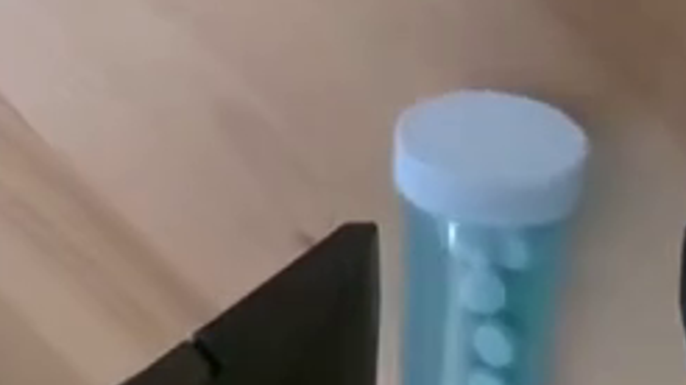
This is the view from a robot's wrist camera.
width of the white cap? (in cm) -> 2.5 cm
